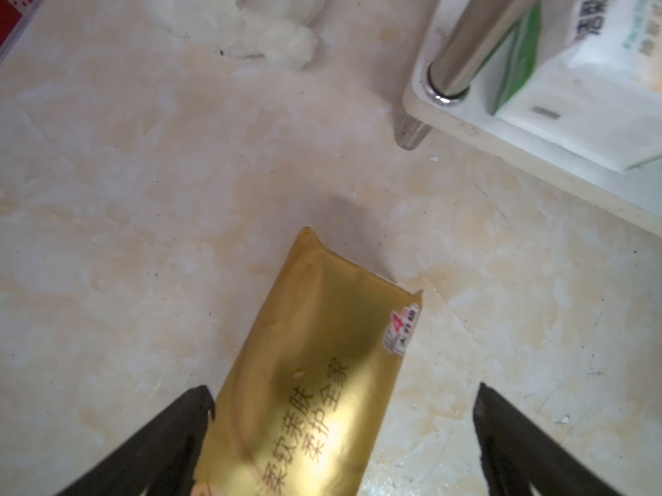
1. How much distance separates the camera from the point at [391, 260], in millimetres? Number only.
220
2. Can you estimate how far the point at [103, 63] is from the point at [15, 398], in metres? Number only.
0.226
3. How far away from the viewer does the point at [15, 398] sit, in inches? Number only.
7.3
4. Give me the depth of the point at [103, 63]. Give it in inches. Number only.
8.4
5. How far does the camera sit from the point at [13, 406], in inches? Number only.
7.3
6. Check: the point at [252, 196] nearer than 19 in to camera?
yes
